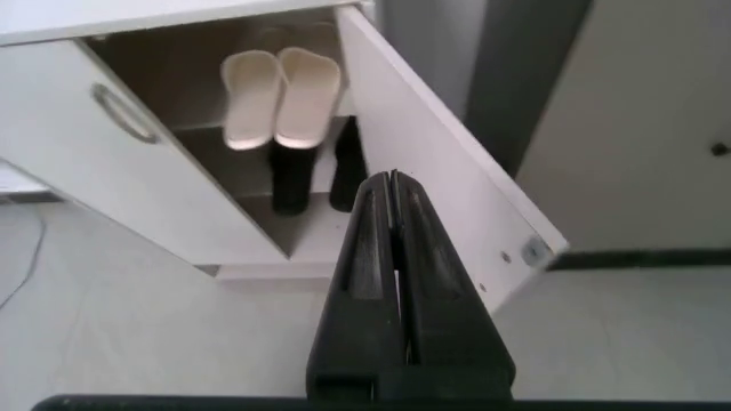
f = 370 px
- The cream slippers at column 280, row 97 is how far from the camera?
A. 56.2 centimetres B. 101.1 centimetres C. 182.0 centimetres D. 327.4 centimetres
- A.
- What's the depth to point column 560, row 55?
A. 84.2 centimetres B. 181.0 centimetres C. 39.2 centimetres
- C.
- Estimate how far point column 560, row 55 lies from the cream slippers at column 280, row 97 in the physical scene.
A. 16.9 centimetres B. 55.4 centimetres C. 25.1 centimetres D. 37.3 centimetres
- D.
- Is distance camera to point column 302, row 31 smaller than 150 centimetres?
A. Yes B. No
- A.
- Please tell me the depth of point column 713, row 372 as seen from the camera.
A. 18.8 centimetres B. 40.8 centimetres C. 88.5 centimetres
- C.
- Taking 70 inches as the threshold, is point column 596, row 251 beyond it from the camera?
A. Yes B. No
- B.
